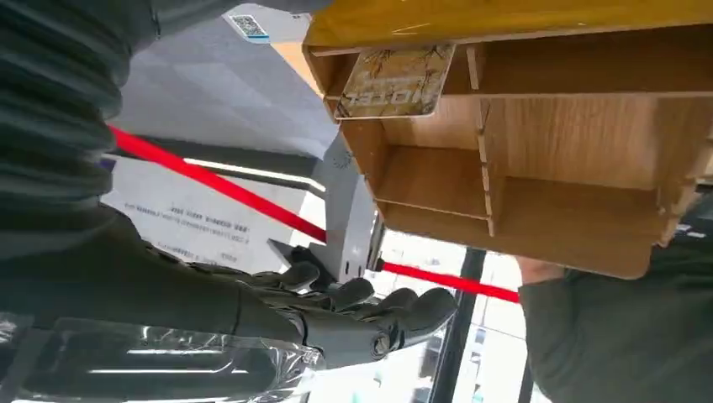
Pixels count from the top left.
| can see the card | true |
